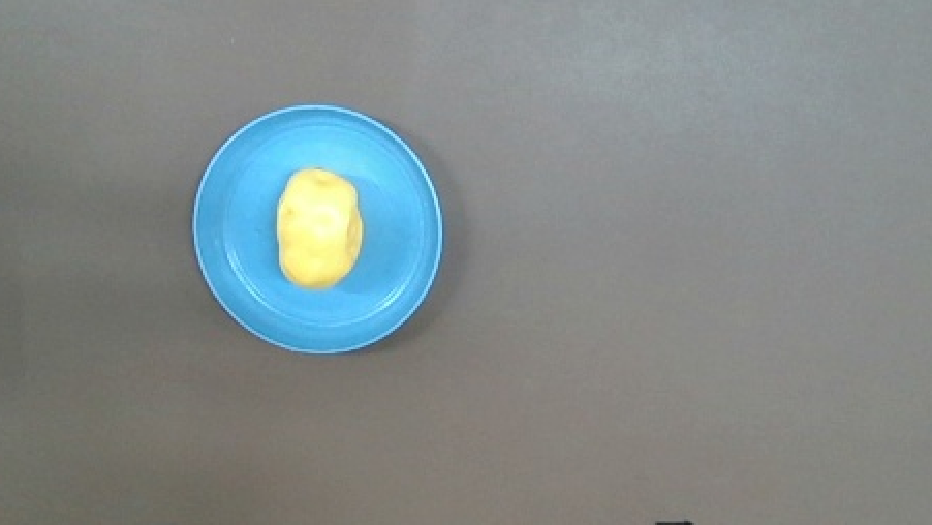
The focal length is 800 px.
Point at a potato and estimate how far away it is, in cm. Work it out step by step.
Location: (317, 230)
Endpoints: (319, 170), (319, 288)
Span in the image = 288 - 170 = 118 px
Actual span: about 9.1 cm
Depth = focal length * actual span / span in the image = 800 * 9.1 / 118 = 61.7 cm
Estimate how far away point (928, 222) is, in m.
0.638
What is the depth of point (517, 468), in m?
0.687
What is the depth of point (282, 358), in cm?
67.9
